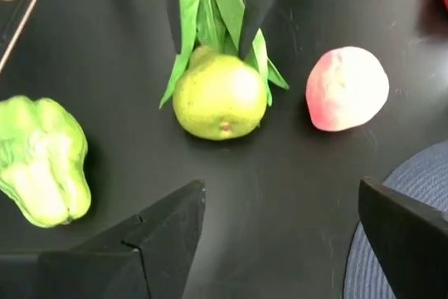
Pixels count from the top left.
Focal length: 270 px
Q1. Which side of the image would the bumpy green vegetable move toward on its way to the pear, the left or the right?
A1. Right

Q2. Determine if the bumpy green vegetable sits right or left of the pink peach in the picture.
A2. Left

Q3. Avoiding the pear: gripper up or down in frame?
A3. Down

